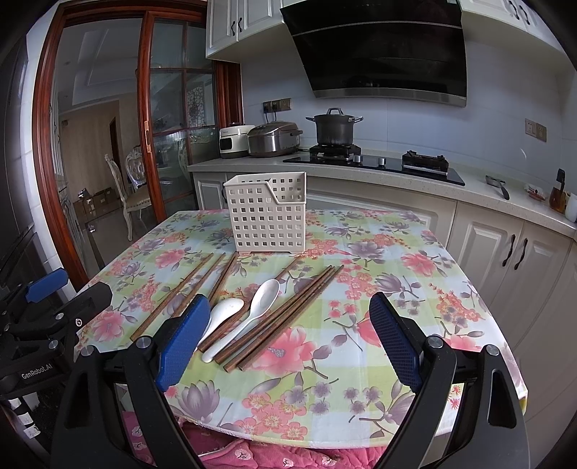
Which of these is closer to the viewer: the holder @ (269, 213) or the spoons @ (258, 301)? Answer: The spoons
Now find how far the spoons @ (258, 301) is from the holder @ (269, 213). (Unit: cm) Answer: 16.9 cm
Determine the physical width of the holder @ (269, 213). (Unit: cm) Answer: 14.6 cm
